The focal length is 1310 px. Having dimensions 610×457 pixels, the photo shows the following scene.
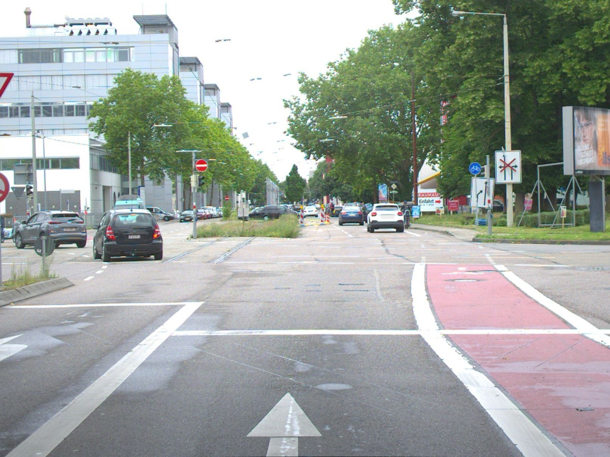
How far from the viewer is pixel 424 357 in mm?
13263

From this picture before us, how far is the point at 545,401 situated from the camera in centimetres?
1040

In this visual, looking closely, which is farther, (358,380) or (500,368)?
(500,368)

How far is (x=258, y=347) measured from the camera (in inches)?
564

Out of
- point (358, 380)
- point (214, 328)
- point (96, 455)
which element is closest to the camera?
point (96, 455)

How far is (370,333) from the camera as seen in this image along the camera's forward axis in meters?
15.7

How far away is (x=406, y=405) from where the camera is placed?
33.8 ft

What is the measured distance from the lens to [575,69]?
3087 inches

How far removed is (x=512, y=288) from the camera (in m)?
23.8

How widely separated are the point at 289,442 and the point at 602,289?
15.5 meters

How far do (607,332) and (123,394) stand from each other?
704 centimetres

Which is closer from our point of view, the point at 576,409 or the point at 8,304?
the point at 576,409

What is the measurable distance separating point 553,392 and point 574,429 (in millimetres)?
1638

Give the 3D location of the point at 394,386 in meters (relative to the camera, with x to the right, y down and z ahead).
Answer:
(0.76, 1.35, 11.19)

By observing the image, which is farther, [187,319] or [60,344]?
[187,319]

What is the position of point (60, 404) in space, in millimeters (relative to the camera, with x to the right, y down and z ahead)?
(-1938, 1389, 10400)

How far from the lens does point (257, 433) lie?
904 cm

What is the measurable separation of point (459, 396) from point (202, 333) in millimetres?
5865

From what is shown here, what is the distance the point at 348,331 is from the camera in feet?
52.4

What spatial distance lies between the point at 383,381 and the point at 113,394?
7.75ft

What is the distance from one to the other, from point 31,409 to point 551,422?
400 centimetres

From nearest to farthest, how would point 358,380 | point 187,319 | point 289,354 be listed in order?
point 358,380
point 289,354
point 187,319

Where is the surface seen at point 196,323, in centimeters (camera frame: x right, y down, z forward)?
(-142, 124, 1712)
